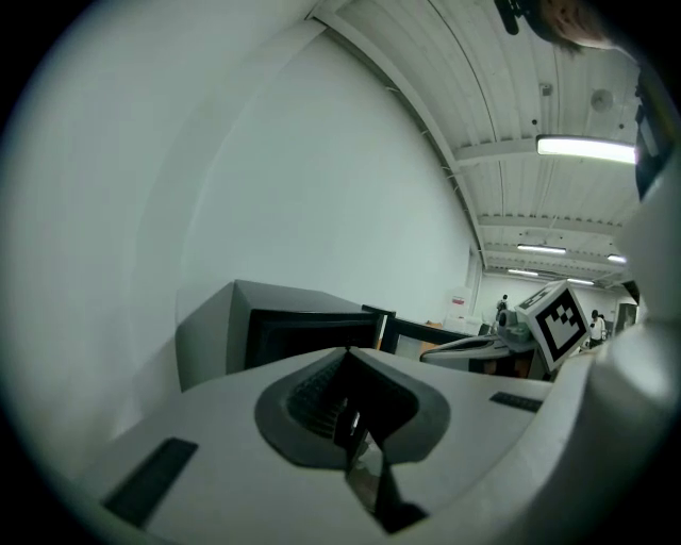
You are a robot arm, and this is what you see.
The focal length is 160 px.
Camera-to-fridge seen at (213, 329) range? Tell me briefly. Roughly 45.9 cm.
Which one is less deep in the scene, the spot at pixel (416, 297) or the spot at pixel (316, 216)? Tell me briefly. That would be the spot at pixel (316, 216).
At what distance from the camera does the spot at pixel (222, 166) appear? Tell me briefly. Its depth is about 41.7 cm.
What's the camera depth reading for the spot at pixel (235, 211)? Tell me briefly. Its depth is about 47.6 cm.
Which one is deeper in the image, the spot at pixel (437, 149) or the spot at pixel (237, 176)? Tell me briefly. The spot at pixel (437, 149) sits farther back.
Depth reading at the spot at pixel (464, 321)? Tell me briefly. The depth is 195.8 cm.
